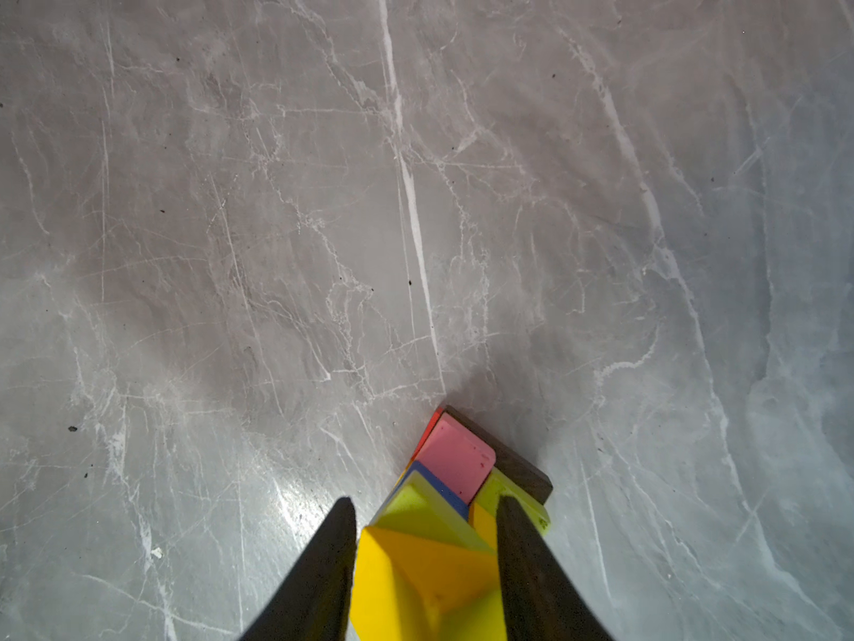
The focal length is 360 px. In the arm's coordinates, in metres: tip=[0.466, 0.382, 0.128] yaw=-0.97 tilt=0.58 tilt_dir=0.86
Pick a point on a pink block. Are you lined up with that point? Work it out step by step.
Pink block: pixel (455, 458)
Where the gripper would land: (436, 478)
Offset right in the picture ≈ 0.004 m
Offset up in the picture ≈ -0.004 m
Picture right, in the arm's axes = (cos(yaw), sin(yaw)) = (cos(-0.97), sin(-0.97)) = (0.565, -0.825)
Picture up, in the arm's axes = (-sin(yaw), cos(yaw)) = (0.825, 0.565)
Move = offset right * picture right + offset up * picture up = 0.004 * (0.565, -0.825) + (-0.004) * (0.825, 0.565) = (-0.001, -0.006) m
Target = tip + move = (0.466, 0.382) + (-0.001, -0.006) = (0.465, 0.376) m
Length of the move = sqrt((-0.001)^2 + (-0.006)^2) = 0.006 m
Lined up (within 0.02 m)? 0.006 < 0.02, so yes
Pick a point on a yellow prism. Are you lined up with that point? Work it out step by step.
Yellow prism: pixel (425, 577)
Where the gripper would land: (436, 478)
Offset right in the picture ≈ 0.000 m
Offset up in the picture ≈ -0.014 m
Picture right, in the arm's axes = (cos(yaw), sin(yaw)) = (cos(-0.97), sin(-0.97)) = (0.565, -0.825)
Picture up, in the arm's axes = (-sin(yaw), cos(yaw)) = (0.825, 0.565)
Move = offset right * picture right + offset up * picture up = 0.000 * (0.565, -0.825) + (-0.014) * (0.825, 0.565) = (-0.012, -0.008) m
Target = tip + move = (0.466, 0.382) + (-0.012, -0.008) = (0.454, 0.374) m
Length of the move = sqrt((-0.012)^2 + (-0.008)^2) = 0.014 m
Lined up (within 0.02 m)? 0.014 < 0.02, so yes
